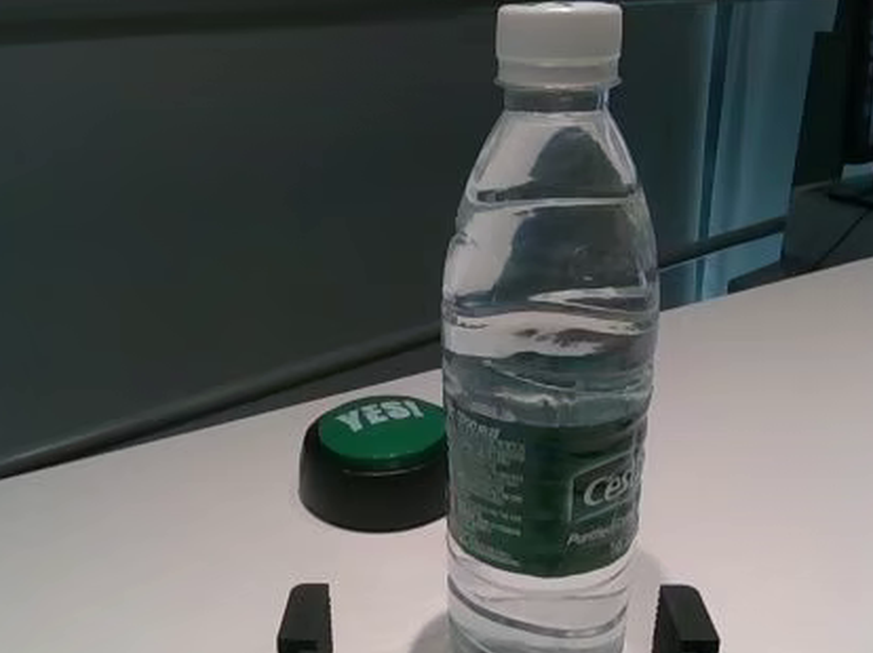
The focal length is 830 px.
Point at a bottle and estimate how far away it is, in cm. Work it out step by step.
Position in the image: (553, 268)
Opposite edges: (443, 364), (652, 364)
Apparent size = 652 - 443 = 209 px
Real size ≈ 5.8 cm
Depth = focal length · real size / apparent size = 830 · 5.8 / 209 = 23.0 cm
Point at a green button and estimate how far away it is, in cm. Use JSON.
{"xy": [380, 432], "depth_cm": 38.0}
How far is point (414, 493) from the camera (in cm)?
36.9
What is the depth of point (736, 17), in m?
1.250
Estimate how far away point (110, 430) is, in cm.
71.9
